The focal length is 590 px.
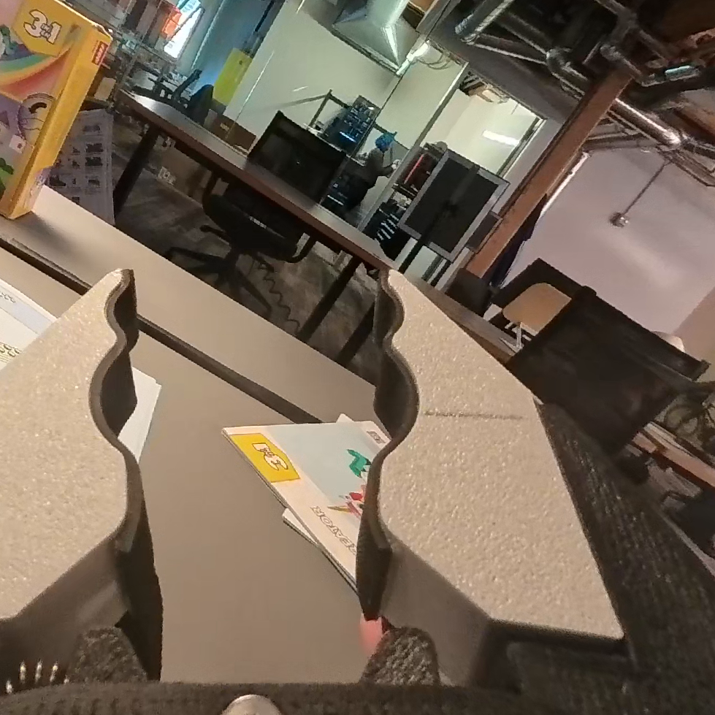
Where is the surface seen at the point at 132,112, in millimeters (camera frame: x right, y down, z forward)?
(-862, -926, 2049)

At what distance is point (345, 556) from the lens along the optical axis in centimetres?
28.4

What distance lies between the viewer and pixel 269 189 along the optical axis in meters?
2.08

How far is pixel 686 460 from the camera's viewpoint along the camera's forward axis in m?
2.63

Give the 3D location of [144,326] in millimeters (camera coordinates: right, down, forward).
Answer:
(-142, -21, 364)

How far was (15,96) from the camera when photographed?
34.2cm

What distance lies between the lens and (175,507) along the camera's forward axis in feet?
0.78

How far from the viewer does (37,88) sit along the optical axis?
34.2 cm

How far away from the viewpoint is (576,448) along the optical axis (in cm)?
9.1

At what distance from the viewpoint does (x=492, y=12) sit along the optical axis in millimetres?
4752

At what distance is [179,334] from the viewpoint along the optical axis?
38.8 cm

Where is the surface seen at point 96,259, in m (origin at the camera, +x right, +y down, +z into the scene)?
(-0.199, -0.074, 0.409)
